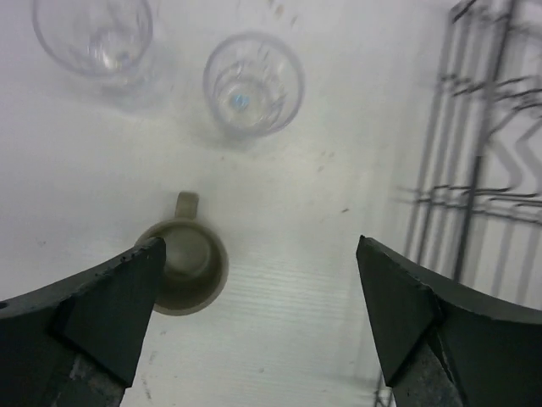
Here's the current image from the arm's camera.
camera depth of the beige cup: 10.5 inches
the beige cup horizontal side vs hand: left
